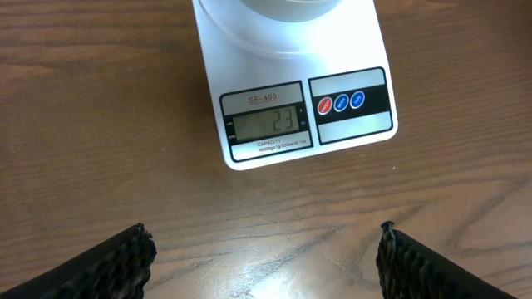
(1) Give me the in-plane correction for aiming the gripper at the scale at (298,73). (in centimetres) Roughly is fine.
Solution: right by 2, up by 3
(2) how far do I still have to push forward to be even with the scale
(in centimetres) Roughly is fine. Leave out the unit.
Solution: 15
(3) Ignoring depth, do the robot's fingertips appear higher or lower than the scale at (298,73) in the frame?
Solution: lower
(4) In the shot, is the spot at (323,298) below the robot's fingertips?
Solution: yes
